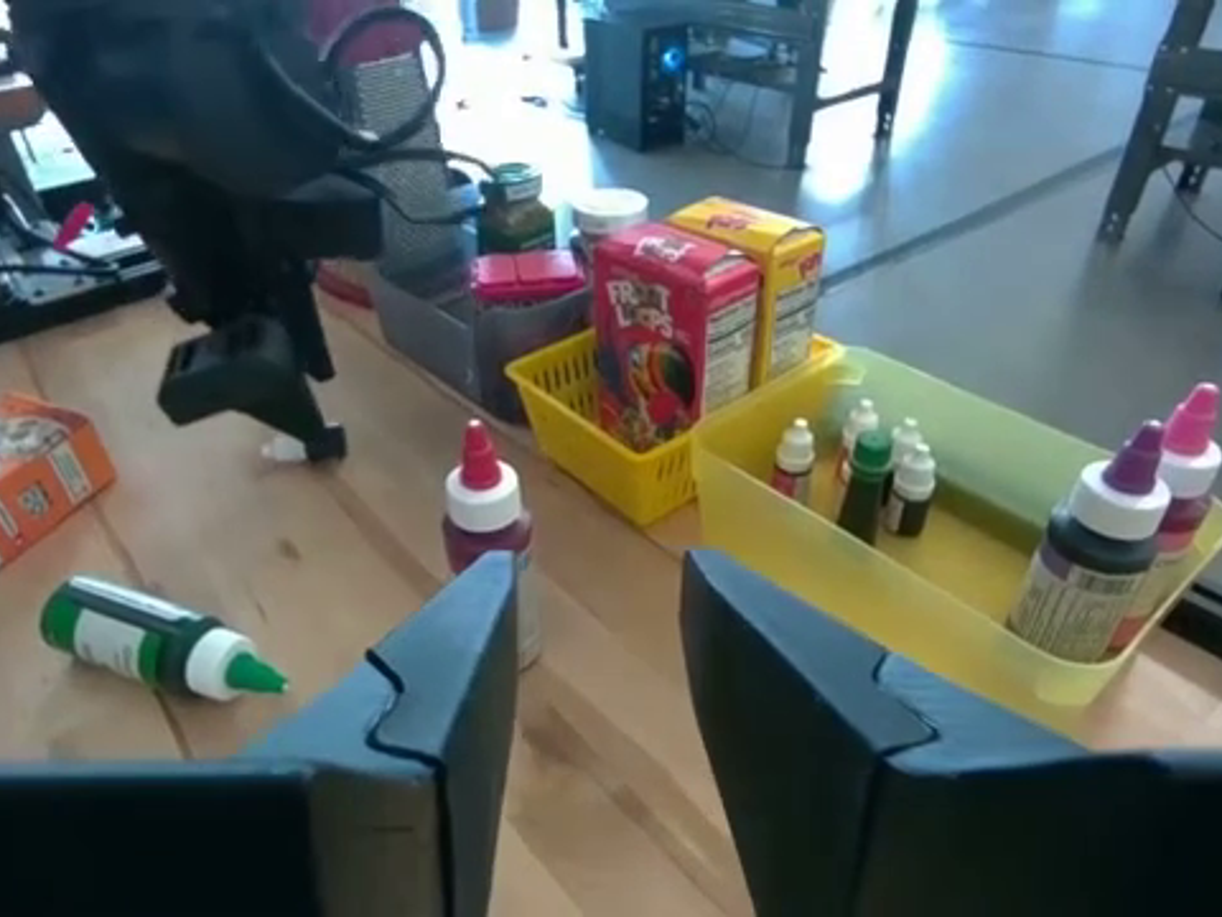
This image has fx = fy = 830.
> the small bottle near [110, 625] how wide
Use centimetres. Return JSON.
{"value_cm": 3.2}
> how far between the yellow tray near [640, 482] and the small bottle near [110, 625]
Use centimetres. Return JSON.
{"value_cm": 23.9}
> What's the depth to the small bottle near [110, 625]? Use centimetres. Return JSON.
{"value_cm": 34.6}
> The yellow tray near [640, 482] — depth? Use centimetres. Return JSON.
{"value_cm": 38.9}
